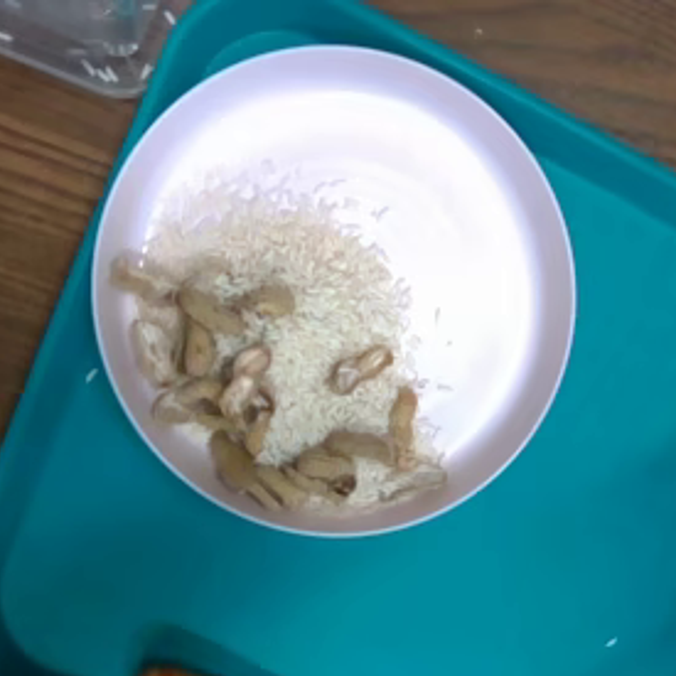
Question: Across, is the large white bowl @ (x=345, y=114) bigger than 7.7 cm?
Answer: yes

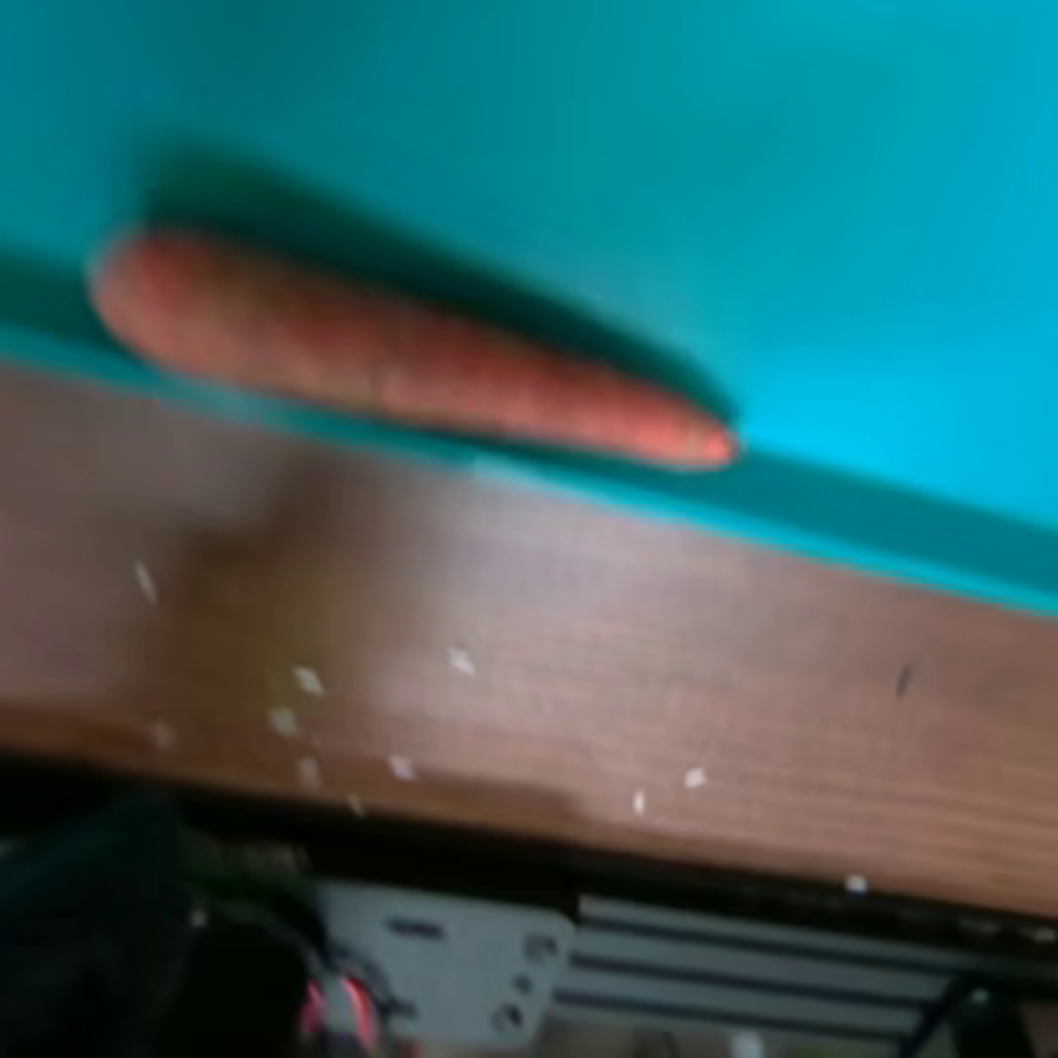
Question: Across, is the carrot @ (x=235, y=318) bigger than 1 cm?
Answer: yes

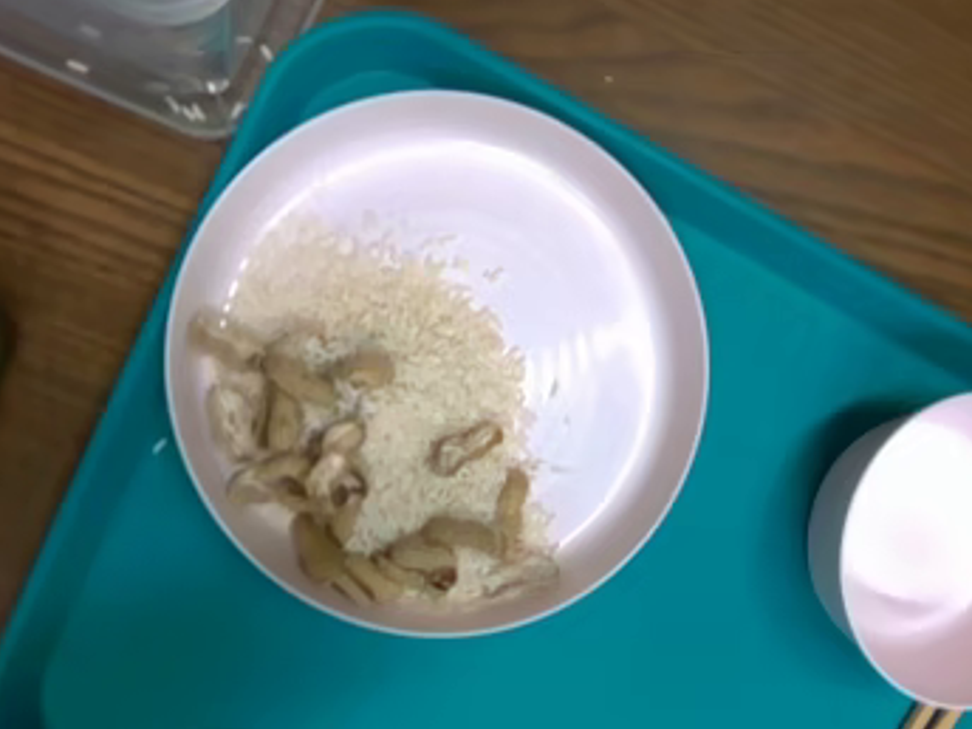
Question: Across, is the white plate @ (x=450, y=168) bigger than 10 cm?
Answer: yes

